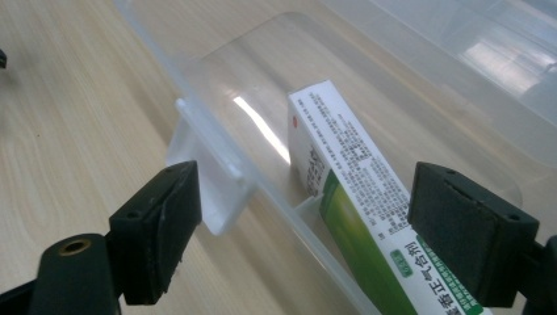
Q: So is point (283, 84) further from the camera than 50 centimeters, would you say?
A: no
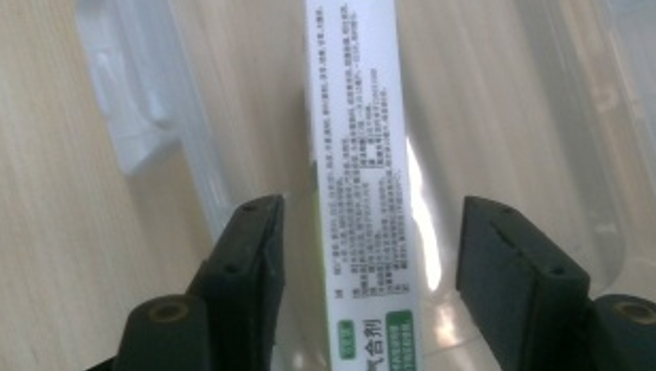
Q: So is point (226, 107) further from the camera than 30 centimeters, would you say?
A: no
